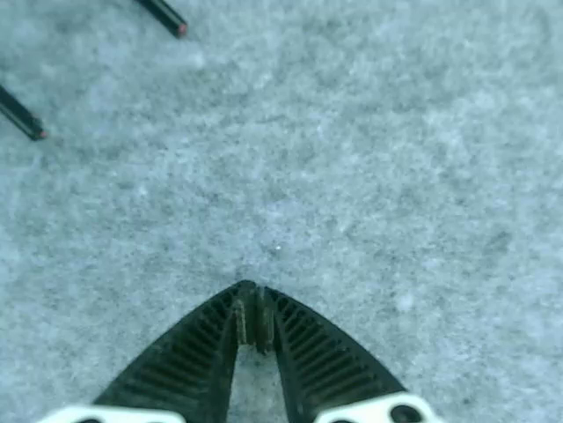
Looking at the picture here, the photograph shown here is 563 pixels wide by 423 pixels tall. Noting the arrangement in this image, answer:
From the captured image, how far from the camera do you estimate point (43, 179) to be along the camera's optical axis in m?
0.108

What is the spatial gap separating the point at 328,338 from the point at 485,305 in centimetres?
5.3

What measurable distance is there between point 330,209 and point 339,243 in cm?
1.1

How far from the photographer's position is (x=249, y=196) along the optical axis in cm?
11.0

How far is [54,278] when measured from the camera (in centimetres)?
11.7

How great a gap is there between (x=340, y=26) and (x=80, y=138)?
0.240 ft

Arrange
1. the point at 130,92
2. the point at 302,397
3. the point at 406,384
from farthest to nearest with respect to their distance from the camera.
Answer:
the point at 406,384 > the point at 130,92 > the point at 302,397

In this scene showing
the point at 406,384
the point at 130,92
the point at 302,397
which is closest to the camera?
the point at 302,397

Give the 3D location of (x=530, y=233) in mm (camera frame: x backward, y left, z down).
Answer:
(-112, -67, 6)

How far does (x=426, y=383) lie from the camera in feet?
0.408

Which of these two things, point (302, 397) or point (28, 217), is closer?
point (302, 397)

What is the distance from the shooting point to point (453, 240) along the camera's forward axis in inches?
4.46

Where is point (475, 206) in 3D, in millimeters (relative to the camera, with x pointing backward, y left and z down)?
(-110, -51, -2)

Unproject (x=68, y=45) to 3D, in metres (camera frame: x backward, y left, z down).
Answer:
(-0.099, 0.056, -0.042)

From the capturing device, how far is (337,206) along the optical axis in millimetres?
110

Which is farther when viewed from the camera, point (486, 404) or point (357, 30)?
point (486, 404)

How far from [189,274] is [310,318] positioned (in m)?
0.039

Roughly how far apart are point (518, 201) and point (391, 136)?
0.040 metres

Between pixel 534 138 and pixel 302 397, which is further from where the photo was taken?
pixel 534 138

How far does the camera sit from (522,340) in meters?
0.120

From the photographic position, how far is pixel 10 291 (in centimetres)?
11.8

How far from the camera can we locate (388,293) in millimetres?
117

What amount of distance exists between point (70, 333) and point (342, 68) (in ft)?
0.362
